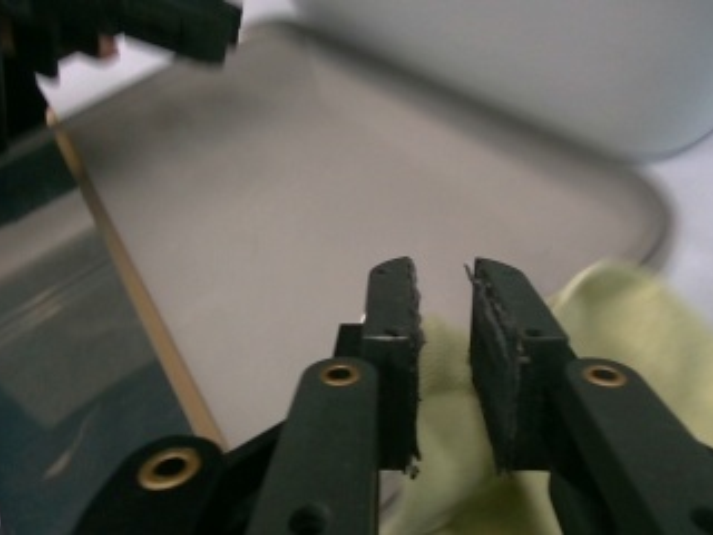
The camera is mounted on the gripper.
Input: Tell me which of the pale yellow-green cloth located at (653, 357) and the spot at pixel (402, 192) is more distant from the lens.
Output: spot at pixel (402, 192)
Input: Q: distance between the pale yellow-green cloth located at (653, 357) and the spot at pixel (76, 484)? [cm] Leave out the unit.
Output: 16.3
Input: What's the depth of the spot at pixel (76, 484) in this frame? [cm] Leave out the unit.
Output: 15.2
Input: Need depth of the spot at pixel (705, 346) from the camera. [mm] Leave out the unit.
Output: 98
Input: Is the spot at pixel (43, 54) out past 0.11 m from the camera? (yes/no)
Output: yes
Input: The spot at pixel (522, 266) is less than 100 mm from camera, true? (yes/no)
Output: no
